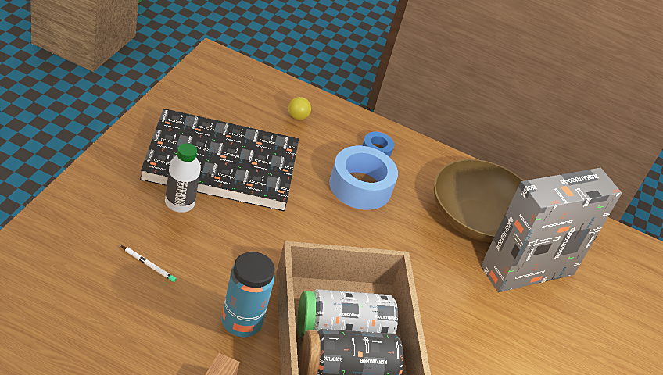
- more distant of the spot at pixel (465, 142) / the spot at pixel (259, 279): the spot at pixel (465, 142)
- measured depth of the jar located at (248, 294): 134 cm
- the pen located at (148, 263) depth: 147 cm
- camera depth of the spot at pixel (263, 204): 162 cm
